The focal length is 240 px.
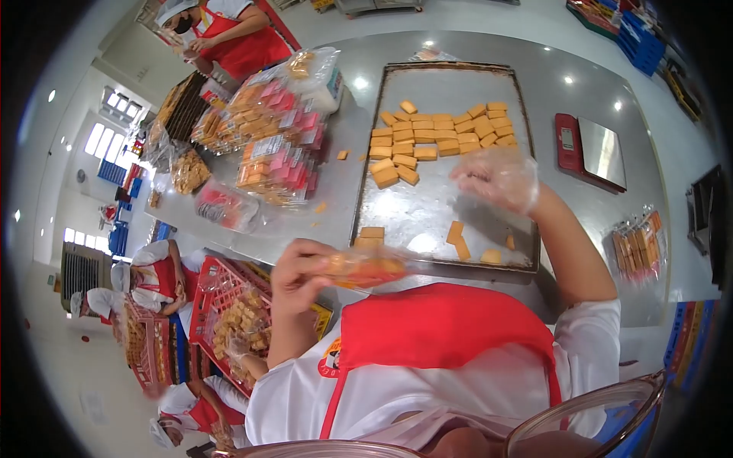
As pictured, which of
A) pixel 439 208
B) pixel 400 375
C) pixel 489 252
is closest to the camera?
pixel 400 375

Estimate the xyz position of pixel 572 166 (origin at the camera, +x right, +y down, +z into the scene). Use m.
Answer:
(0.401, -0.128, 0.323)

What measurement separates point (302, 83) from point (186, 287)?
150.6cm

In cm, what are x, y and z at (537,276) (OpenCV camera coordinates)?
(29.5, 8.0, 33.2)

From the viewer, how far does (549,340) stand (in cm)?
18.4

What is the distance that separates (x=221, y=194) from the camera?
1.488ft

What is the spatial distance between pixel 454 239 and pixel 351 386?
0.868ft

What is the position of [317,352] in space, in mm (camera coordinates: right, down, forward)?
(-69, 154, 263)

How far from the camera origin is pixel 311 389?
201mm

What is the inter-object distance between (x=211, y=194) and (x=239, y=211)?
0.342ft

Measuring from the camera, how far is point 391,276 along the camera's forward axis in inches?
10.37

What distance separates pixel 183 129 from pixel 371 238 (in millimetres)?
970

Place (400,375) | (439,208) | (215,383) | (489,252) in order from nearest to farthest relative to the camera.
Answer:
(400,375) → (489,252) → (439,208) → (215,383)

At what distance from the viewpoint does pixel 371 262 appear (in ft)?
0.83

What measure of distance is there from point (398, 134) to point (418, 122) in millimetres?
47

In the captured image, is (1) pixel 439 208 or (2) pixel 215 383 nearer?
(1) pixel 439 208

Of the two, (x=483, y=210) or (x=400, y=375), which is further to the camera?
(x=483, y=210)

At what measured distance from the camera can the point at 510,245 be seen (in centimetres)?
32.6

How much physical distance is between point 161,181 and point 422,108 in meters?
1.38

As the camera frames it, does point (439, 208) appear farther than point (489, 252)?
Yes

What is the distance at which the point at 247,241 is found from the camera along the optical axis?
58.9cm

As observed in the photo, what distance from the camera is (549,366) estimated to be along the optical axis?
0.487 feet

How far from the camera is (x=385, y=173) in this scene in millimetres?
399
